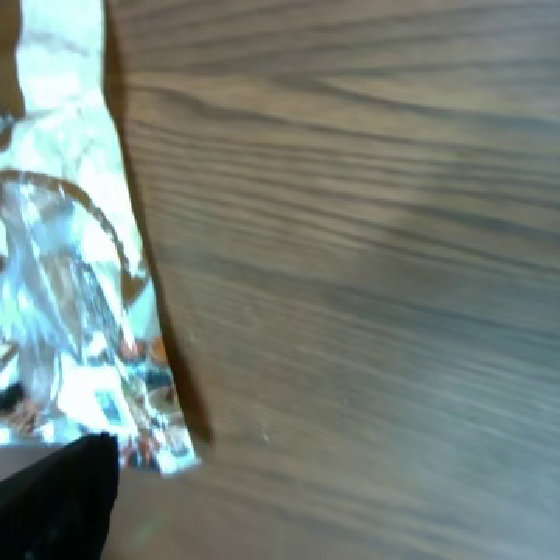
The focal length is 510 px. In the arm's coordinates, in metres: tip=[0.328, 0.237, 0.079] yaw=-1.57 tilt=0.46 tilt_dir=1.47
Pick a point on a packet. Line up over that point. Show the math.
Packet: at (21, 129)
Where the gripper would land: (471, 296)
Gap right in the picture ~ -0.187 m
Gap up in the picture ~ 0.047 m
Picture right, in the arm's axes = (cos(yaw), sin(yaw)) = (cos(-1.57), sin(-1.57)) = (0.001, -1.000)
Picture up, in the arm's axes = (-sin(yaw), cos(yaw)) = (1.000, 0.001)
Move = gap right * picture right + gap up * picture up = -0.187 * (0.001, -1.000) + 0.047 * (1.000, 0.001) = (0.047, 0.187) m
Target = tip + move = (0.328, 0.237) + (0.047, 0.187) = (0.375, 0.424) m
Length of the move = sqrt(0.047**2 + 0.187**2) = 0.193 m
Lined up before the move (within 0.02 m)? 0.193 >= 0.02, so no
